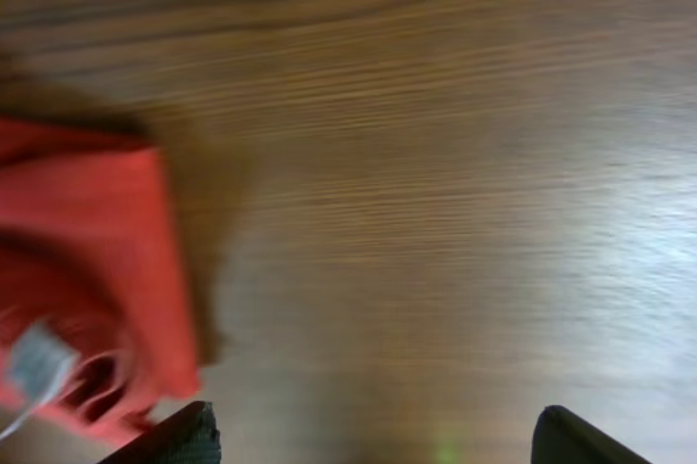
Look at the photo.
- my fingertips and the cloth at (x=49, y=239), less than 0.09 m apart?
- No.
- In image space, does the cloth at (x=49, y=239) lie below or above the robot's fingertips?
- Above.
